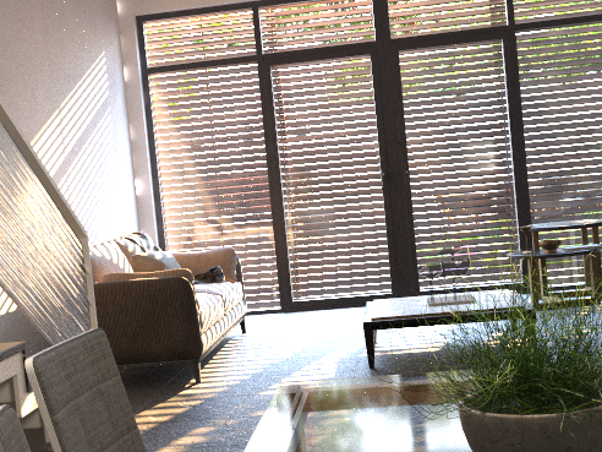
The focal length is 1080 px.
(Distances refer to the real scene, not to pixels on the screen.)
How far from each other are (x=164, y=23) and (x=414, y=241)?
123 inches

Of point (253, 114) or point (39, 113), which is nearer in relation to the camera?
point (39, 113)

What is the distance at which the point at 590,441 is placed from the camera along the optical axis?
1.60 meters

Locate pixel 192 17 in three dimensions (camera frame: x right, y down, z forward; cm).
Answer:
(-102, -196, 1021)

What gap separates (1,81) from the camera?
6.77m

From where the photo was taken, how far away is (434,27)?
10.0 m

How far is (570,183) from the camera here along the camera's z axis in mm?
10008

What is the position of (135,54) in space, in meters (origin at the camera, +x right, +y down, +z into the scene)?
(-1.55, -1.60, 10.09)

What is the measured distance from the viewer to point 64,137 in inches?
315

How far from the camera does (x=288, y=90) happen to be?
33.4 feet

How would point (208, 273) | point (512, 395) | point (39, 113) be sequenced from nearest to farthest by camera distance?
point (512, 395), point (39, 113), point (208, 273)

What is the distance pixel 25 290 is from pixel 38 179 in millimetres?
527

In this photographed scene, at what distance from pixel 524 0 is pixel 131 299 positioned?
5080mm

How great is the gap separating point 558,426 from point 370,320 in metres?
5.29

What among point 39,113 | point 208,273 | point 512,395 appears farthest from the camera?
point 208,273

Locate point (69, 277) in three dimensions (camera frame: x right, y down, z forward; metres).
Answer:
(-1.01, 0.22, 4.67)

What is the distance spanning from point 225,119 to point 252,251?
127cm

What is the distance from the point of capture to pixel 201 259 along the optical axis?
8.76 meters

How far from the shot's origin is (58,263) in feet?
14.9

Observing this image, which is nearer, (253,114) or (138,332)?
(138,332)

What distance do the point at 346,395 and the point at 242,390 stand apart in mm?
4105

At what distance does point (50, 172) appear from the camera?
7.60 m

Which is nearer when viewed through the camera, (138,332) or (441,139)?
(138,332)
